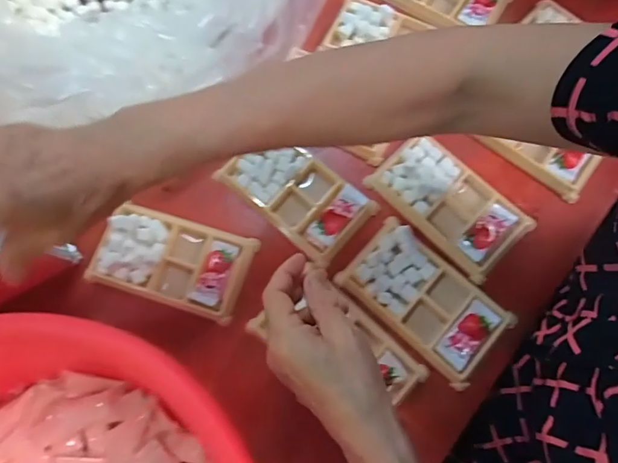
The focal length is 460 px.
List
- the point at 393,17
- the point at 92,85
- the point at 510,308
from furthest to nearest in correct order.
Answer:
the point at 393,17
the point at 510,308
the point at 92,85

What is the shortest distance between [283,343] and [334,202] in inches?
6.74

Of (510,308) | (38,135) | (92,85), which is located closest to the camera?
(38,135)

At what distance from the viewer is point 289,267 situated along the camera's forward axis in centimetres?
31.6

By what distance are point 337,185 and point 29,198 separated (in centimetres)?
24.9

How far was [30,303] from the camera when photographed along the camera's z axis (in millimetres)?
409

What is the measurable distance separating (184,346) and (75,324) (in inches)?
4.74

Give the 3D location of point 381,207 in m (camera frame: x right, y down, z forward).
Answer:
(0.067, -0.023, 0.429)

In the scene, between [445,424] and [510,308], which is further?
[510,308]

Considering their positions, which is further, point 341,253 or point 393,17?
point 393,17

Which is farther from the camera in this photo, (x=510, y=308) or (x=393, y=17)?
(x=393, y=17)

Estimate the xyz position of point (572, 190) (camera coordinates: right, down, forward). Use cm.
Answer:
(24.0, -3.7, 42.2)

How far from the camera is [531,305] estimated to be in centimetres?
41.5

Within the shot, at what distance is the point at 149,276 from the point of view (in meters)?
0.41

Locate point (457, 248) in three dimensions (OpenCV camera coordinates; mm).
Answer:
(131, 15, 407)

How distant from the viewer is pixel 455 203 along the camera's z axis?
16.79 inches

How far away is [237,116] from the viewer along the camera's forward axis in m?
0.27

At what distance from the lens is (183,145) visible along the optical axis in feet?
0.90

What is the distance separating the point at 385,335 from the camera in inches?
15.20

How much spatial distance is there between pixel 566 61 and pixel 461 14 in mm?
258

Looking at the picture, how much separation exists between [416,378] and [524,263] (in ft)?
0.49

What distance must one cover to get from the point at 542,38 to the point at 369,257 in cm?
21.2

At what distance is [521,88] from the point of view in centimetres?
26.3
